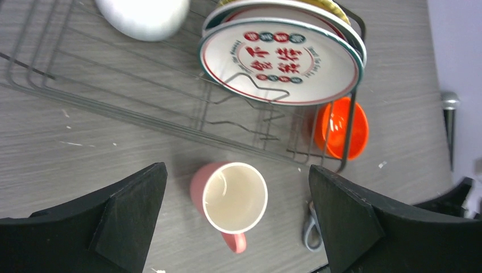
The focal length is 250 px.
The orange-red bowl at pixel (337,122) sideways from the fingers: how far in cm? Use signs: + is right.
+18.2
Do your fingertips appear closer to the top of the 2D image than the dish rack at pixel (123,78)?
no
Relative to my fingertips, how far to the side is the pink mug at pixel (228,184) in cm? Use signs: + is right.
-1.6
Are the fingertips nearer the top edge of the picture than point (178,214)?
yes
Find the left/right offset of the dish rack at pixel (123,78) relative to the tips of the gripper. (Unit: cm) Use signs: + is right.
-15.6
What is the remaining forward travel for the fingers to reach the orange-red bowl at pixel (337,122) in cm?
22.9
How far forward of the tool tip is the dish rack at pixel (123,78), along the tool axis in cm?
19.3
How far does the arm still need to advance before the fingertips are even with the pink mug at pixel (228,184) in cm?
10.3
